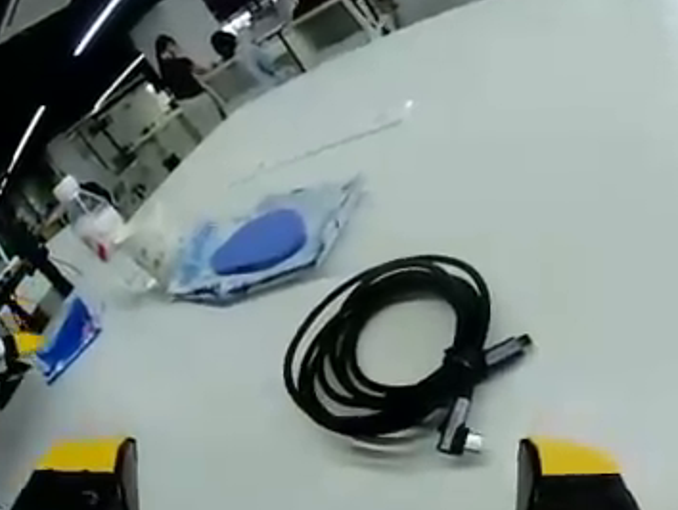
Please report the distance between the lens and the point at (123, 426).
about 28.7 centimetres

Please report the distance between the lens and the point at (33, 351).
about 41.7 centimetres

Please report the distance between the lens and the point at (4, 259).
about 59.4 centimetres

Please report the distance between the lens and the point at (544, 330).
about 17.0 centimetres

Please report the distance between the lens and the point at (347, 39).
about 237.7 centimetres

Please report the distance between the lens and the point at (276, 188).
about 48.2 centimetres

